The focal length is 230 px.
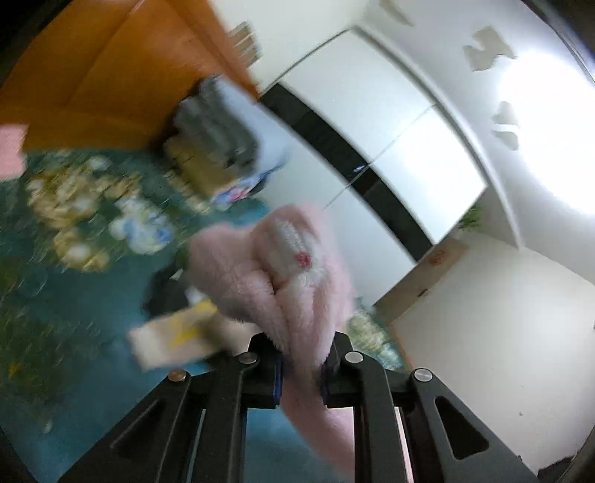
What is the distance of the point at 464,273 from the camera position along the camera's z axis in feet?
8.838

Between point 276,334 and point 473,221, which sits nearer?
point 276,334

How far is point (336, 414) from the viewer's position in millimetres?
84

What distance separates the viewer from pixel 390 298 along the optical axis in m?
3.667

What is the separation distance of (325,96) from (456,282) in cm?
297.3

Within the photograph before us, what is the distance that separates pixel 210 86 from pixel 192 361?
36.74 inches

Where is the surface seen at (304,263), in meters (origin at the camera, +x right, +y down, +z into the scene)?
(0.003, 0.004, 0.094)

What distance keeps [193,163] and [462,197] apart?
7.809 ft

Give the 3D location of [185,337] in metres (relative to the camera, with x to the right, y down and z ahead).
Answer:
(-0.188, 0.141, 0.336)

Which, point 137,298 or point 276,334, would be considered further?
point 137,298

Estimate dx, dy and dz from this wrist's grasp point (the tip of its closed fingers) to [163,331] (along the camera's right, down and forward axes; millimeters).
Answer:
(-218, 93, 182)

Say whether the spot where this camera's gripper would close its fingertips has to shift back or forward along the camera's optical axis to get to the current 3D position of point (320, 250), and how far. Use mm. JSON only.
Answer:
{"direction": "back", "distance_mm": 30}

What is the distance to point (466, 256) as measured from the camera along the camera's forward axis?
2852 mm

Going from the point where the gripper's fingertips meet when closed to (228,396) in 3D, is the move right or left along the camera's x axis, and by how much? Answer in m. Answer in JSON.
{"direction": "left", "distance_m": 0.020}

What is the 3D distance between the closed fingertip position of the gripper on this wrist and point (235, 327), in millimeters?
273

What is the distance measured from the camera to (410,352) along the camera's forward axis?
8.554 ft

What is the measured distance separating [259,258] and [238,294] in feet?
0.061

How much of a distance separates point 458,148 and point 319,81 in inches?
59.32

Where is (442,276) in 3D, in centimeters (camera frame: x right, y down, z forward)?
(227.9, 34.9, 301.5)

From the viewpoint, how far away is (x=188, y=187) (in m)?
0.833

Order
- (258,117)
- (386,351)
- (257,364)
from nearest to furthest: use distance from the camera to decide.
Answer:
(257,364)
(258,117)
(386,351)

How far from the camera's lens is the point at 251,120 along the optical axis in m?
0.747

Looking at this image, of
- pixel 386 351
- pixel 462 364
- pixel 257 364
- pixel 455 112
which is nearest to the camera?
pixel 257 364

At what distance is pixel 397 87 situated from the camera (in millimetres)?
1535

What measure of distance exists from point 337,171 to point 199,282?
1920 millimetres

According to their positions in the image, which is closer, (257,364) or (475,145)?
(257,364)

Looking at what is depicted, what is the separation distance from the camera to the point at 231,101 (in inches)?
27.99
